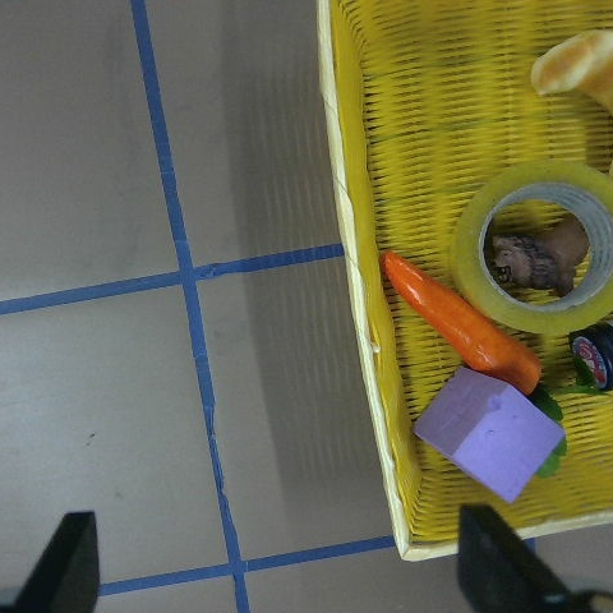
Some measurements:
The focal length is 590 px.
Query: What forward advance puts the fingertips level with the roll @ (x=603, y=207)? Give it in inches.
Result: 8.6 in.
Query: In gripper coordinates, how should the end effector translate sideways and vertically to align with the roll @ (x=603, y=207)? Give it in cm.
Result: Right by 21.7 cm, up by 9.8 cm.
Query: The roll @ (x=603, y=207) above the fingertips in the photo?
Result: Yes.
